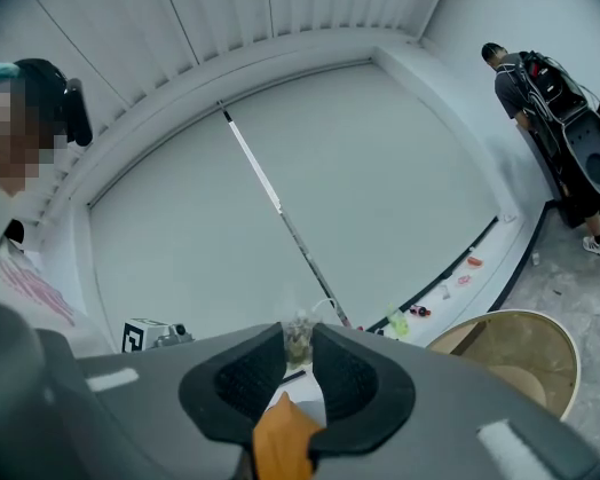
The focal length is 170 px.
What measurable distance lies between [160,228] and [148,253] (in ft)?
0.673

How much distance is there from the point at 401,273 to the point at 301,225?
0.692m

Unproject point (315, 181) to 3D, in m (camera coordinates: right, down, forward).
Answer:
(0.099, -0.376, 1.078)

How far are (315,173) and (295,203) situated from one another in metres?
0.245

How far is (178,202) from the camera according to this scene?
106.1cm

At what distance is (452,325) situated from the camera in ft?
2.506

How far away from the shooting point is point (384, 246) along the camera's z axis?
100.7cm

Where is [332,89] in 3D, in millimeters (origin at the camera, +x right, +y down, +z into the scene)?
(288, -1344, 1249)

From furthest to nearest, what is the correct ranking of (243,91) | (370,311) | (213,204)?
1. (243,91)
2. (213,204)
3. (370,311)

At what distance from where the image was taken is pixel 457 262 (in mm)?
1058

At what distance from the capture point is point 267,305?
95.8 cm

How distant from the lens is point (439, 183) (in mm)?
1066

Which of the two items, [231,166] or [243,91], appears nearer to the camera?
[231,166]

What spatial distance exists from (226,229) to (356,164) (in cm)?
96.2

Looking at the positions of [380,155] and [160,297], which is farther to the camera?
[380,155]

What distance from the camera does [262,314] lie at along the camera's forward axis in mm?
950

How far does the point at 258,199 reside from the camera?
106.0 cm

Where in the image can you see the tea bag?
(299, 340)
